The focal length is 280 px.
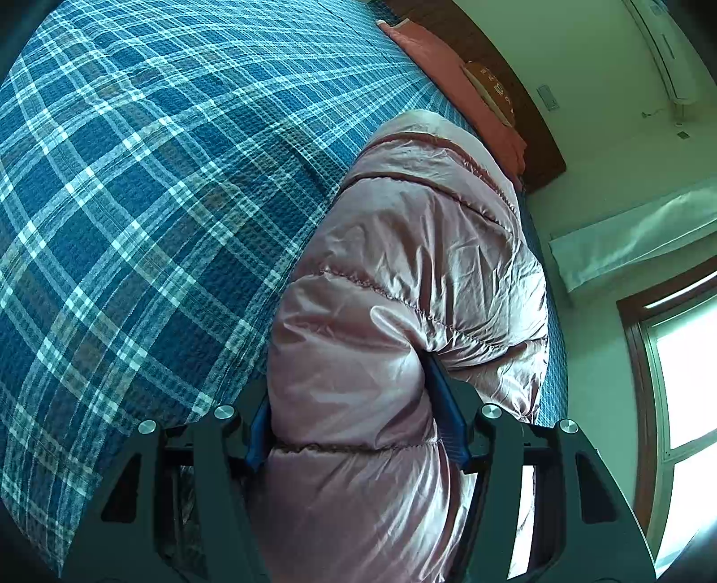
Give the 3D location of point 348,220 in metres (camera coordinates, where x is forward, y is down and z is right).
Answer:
(0.105, -0.028, -0.003)

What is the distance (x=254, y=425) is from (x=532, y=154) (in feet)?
6.32

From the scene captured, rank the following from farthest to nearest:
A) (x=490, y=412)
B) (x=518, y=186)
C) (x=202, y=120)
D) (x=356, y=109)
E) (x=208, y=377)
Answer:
(x=518, y=186) → (x=356, y=109) → (x=202, y=120) → (x=208, y=377) → (x=490, y=412)

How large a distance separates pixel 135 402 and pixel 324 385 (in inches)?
2.99

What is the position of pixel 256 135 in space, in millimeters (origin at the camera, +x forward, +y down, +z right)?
(154, -104, -67)

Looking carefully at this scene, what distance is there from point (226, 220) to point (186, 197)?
0.083 ft

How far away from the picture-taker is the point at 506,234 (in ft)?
0.38

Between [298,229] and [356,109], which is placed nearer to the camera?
[298,229]

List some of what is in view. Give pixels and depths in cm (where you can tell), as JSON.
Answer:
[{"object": "dark wooden headboard", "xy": [533, 134], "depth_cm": 124.1}, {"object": "air conditioner", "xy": [667, 49]}, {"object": "salmon pillow", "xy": [453, 72], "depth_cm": 87.6}, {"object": "blue plaid bedspread", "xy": [148, 192], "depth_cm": 9.7}, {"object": "shiny pink quilted puffer jacket", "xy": [416, 278], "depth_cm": 10.1}]

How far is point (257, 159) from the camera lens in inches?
5.87

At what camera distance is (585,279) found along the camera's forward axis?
0.73m

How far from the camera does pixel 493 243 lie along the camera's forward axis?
113 millimetres

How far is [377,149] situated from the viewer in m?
0.13

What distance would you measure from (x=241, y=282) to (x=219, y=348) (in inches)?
1.31

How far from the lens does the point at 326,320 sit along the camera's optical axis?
9.1 centimetres

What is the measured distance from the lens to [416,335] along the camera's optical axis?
0.10 metres

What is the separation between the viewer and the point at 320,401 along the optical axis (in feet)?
0.27

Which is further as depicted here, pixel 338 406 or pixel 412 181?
pixel 412 181
